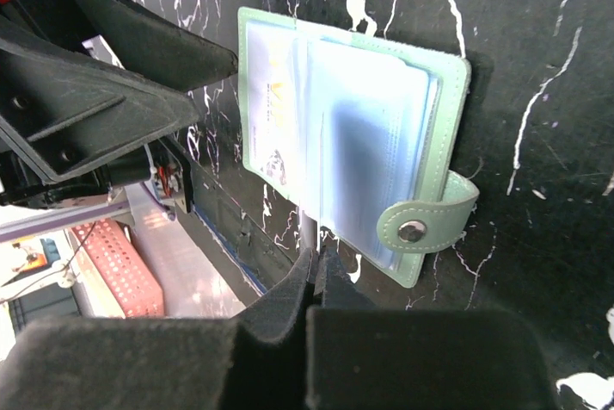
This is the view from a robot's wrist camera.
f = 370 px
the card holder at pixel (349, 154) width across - 9.8 cm
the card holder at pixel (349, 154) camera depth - 17.8 cm
